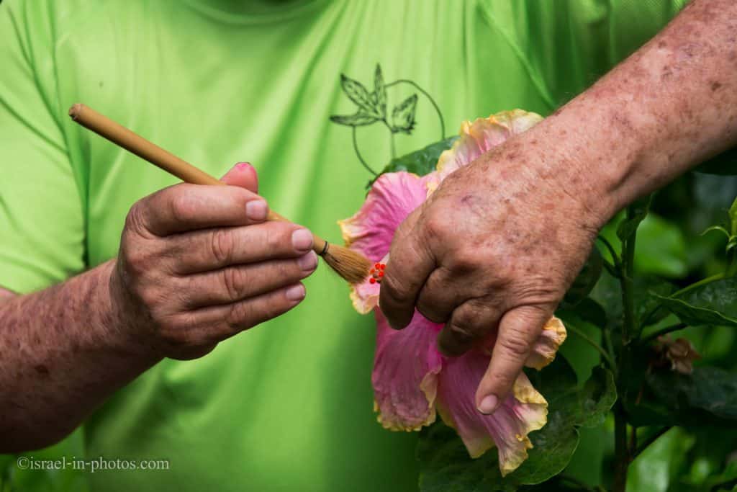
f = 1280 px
Measured point to point, the paintbrush at pixel (x=197, y=176) and the pink petal at pixel (x=381, y=225) are 4.0 inches apart.
Out of point (x=23, y=55) and the paintbrush, the one further from the camera is point (x=23, y=55).
Point (x=477, y=360) and the hibiscus flower at pixel (x=416, y=346) are 1.4 inches apart.
Measured point to point, point (x=397, y=139) and point (x=23, y=55) are 10.5 inches apart.
When the pink petal at pixel (x=381, y=225) and point (x=399, y=55) are compared by distance to the camera, the closer is the pink petal at pixel (x=381, y=225).
As far as I can tell, the hibiscus flower at pixel (x=416, y=346) is 26.7 inches from the camera.
